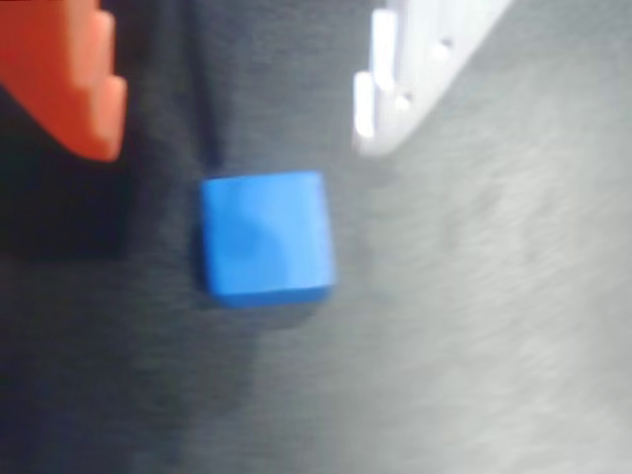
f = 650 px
> In this image, which is closer: pixel (46,231) or the blue cube located at (265,250)?
blue cube located at (265,250)
> What's nearer the camera in this picture, pixel (219,58) or pixel (316,220)?
pixel (316,220)
> Find the distance between pixel (395,433) and the camera. I need it in centimetres. Leave out the unit.
18.6
> Compute the depth of pixel (534,218) in camera coordinates. I need it in centimetres. Leave out the unit.
20.5
> How far away from the viewer does pixel (440,336) sit, in centimetres? Leave out the unit.
19.4
> Work out how far pixel (298,314) is from the camera's viewpoint. I need it in centimetres. Leave out the unit.
19.5
